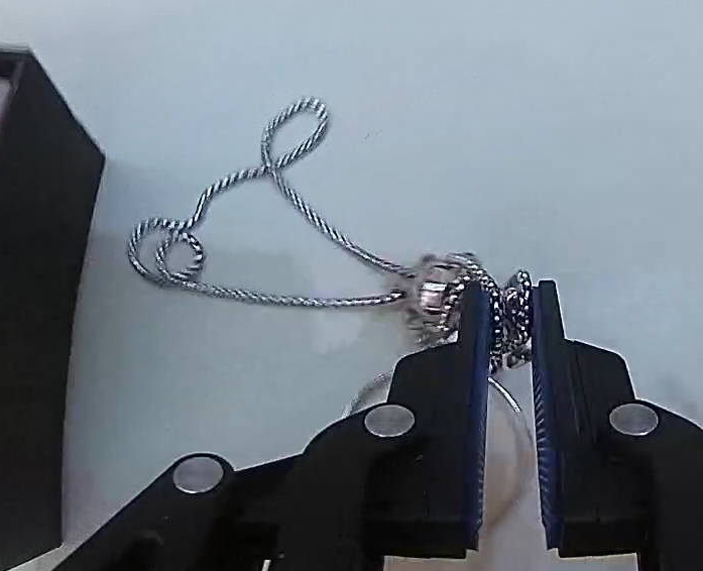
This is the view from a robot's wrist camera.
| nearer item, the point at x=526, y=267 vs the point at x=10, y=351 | the point at x=10, y=351 |
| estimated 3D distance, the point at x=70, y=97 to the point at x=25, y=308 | 8.0 cm |
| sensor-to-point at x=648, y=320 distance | 16.7 cm |
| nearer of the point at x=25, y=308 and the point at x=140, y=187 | the point at x=25, y=308 |
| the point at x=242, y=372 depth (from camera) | 16.6 cm |
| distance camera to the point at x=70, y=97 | 18.0 cm |
